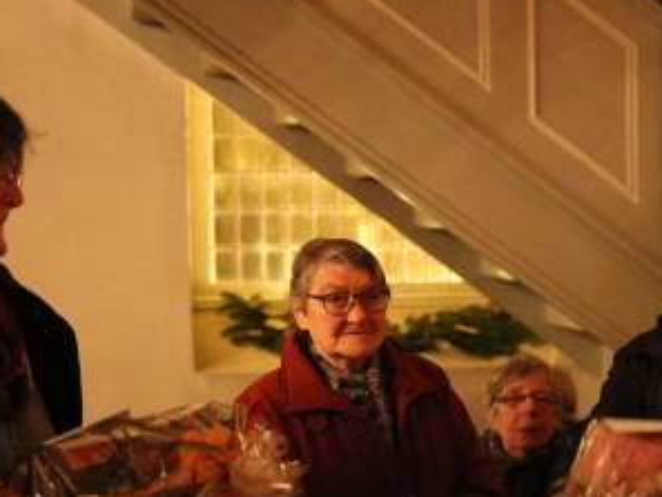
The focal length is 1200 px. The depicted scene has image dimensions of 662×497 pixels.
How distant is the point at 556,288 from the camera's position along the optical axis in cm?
438

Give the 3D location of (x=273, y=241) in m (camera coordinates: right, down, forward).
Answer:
(-0.36, -0.04, 7.64)

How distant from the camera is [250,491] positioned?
2.02m

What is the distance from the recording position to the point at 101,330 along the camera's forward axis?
7.06m

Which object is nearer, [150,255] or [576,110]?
[576,110]

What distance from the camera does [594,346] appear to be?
4846mm

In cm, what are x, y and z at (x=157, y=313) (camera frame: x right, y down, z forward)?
(-102, 38, 708)

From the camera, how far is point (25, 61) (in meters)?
6.99

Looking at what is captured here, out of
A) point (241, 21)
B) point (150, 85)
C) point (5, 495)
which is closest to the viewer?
point (5, 495)

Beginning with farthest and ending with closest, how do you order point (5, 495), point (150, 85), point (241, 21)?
point (150, 85)
point (241, 21)
point (5, 495)

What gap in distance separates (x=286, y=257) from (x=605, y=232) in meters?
3.47

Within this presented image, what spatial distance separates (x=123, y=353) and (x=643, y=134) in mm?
3661

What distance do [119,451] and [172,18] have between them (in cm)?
264

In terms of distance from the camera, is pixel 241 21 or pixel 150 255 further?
pixel 150 255

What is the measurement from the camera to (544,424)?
3412 millimetres

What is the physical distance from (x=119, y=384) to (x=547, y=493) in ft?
14.2

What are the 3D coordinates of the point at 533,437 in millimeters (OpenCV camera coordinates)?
(582, 543, 3406)

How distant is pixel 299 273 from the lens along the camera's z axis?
263cm

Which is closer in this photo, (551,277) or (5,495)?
(5,495)

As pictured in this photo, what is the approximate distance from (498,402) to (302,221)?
429cm

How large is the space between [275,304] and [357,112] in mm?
3239

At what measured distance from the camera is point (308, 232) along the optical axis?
7645 millimetres

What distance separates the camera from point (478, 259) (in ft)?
16.6
